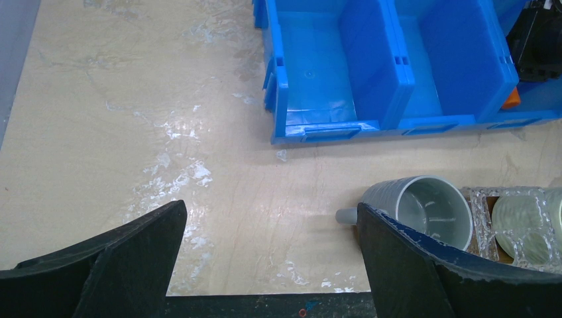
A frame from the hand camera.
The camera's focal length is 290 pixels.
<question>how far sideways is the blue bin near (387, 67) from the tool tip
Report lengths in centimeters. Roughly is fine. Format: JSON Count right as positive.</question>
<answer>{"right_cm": 13}</answer>
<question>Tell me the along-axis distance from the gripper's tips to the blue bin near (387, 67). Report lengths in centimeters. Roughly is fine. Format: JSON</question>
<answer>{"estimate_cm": 23}</answer>
